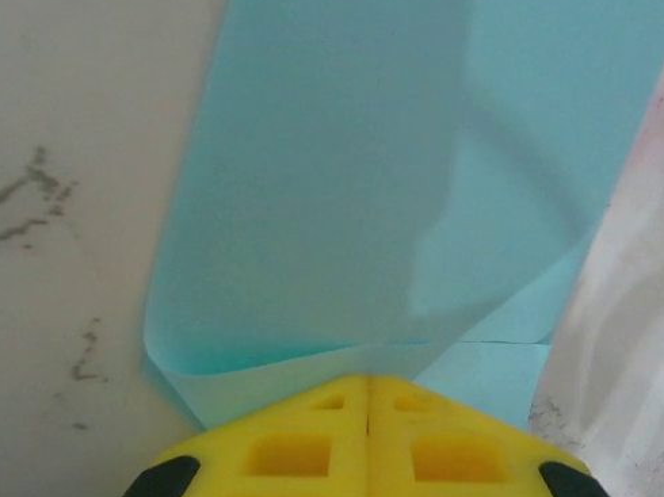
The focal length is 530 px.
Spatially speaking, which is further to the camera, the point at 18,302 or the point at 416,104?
the point at 416,104

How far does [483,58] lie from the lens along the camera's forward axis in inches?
3.20

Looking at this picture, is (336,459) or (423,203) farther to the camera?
(423,203)

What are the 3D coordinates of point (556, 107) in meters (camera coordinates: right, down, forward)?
(0.042, -0.027, 0.097)

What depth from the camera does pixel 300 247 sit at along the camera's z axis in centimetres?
7.4

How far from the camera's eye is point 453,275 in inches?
3.77

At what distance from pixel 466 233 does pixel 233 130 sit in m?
0.049

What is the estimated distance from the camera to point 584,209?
11.6 centimetres

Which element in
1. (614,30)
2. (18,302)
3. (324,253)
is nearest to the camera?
(18,302)

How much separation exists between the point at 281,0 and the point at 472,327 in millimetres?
72

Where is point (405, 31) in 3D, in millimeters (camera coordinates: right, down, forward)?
(10, -30, 71)

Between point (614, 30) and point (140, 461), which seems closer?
point (140, 461)

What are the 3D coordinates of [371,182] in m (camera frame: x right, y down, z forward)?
(0.006, -0.010, 0.077)

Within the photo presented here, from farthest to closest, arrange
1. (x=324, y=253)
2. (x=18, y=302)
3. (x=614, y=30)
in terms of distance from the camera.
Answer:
(x=614, y=30), (x=324, y=253), (x=18, y=302)

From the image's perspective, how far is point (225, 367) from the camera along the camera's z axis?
0.242 ft

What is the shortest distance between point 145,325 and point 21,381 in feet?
0.045

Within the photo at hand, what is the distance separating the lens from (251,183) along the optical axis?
6.6 cm

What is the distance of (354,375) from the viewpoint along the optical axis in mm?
88

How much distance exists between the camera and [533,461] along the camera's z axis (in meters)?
0.062

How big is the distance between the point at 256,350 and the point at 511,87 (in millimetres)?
60

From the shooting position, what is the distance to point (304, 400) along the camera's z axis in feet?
0.263

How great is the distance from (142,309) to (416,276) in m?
0.045
